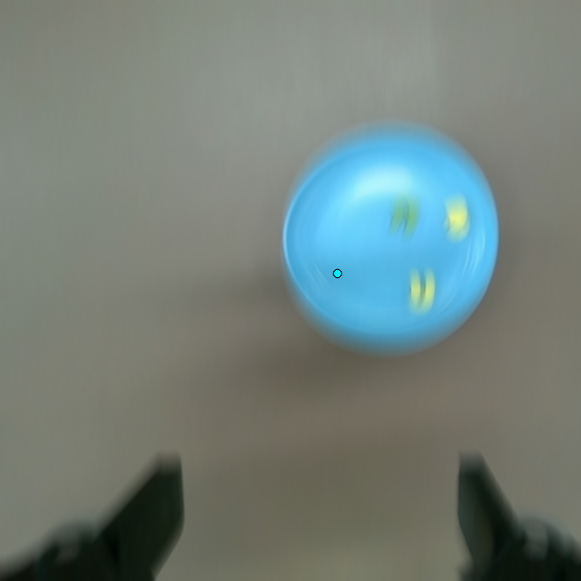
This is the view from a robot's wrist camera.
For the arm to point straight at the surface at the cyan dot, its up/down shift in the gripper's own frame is 59 millimeters up.
